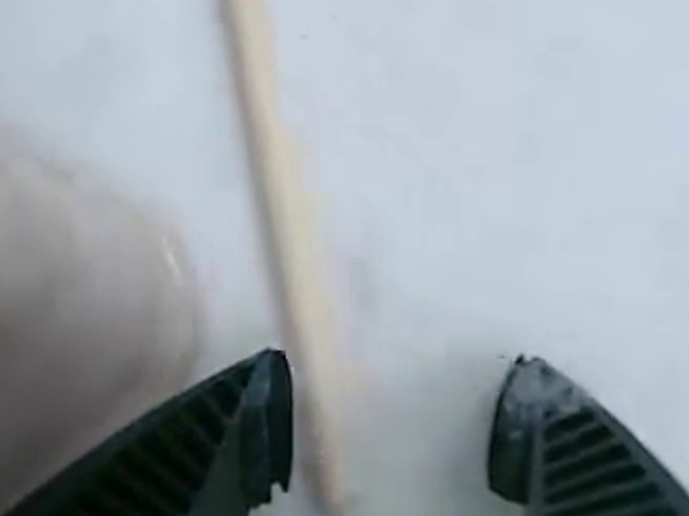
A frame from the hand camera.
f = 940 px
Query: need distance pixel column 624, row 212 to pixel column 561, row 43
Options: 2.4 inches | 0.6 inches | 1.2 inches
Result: 1.2 inches
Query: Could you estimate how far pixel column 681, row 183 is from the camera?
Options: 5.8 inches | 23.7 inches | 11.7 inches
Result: 5.8 inches
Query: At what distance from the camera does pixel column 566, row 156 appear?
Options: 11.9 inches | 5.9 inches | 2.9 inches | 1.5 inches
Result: 5.9 inches
